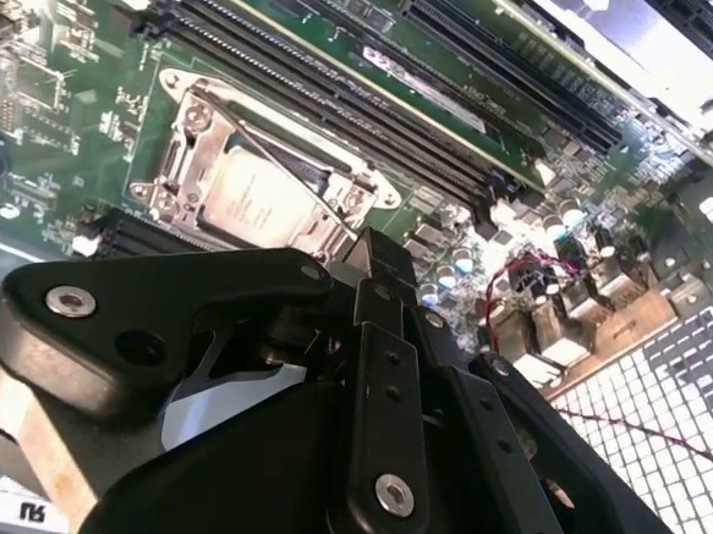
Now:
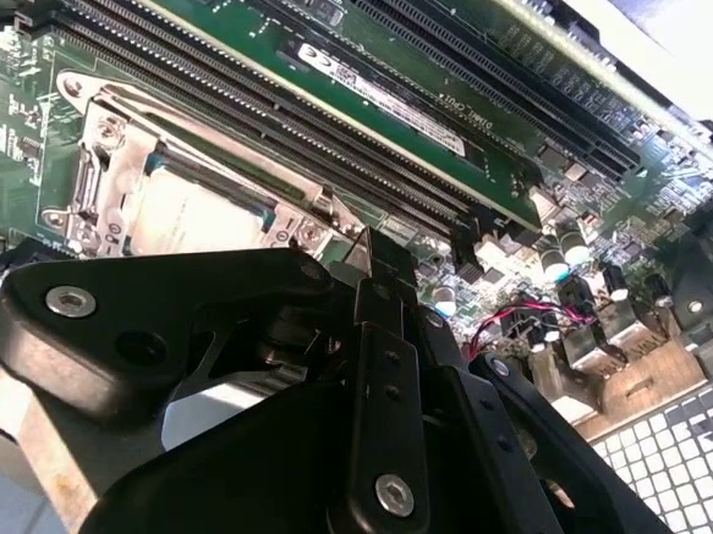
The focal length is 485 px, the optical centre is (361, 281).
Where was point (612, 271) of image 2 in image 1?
[602, 234]
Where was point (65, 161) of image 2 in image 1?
[156, 142]
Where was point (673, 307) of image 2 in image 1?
[651, 262]
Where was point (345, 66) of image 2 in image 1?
[395, 64]
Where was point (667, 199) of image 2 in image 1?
[644, 171]
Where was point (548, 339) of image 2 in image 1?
[549, 291]
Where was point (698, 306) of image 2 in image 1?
[672, 261]
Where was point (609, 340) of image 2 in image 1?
[600, 291]
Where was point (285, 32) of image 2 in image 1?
[351, 37]
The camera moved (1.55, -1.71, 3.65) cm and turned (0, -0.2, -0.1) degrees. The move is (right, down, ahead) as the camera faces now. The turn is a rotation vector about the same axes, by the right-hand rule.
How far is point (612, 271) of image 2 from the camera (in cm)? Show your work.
Same point in image 1: (602, 234)
Lens distortion: small
With the camera's turn undone = (602, 234) rotated by (0, 0.2, 0.1) degrees = (604, 234)
Parallax in y = 234 − 271 = -37 px
Pixels from centre = 234 − 281 = -47 px
Depth = (focal length × move down − pixels from centre × move ahead) ÷ parallax = (485 × (-1.71) − (-47) × 3.65) ÷ (-37) = (-829.35 − (-171.55)) ÷ (-37) = -657.8 ÷ (-37) = 17.8 cm
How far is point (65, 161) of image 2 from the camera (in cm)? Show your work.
Same point in image 1: (156, 142)
Lens distortion: small
With the camera's turn undone = (156, 142) rotated by (0, 0.2, 0.1) degrees = (158, 142)
Parallax in x = 158 − 65 = 93 px
Pixels from centre = 158 − 361 = -203 px
Depth = (focal length × move right − pixels from centre × move ahead) ÷ parallax = (485 × 1.55 − (-203) × 3.65) ÷ 93 = (751.75 − (-740.95)) ÷ 93 = 1492.7 ÷ 93 = 16.1 cm
